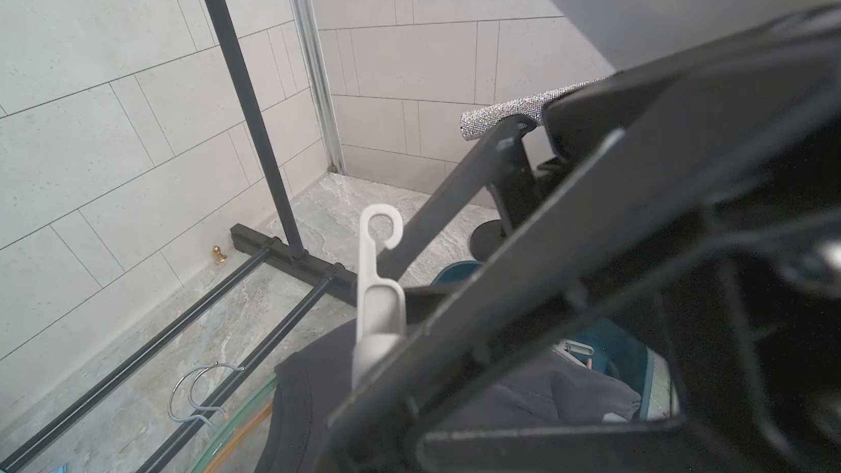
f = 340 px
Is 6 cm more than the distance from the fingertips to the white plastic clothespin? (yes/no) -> Yes
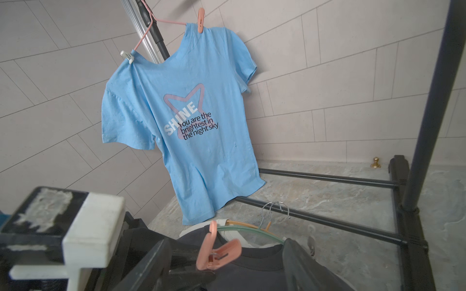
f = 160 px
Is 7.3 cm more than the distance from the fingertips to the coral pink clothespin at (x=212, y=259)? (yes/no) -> No
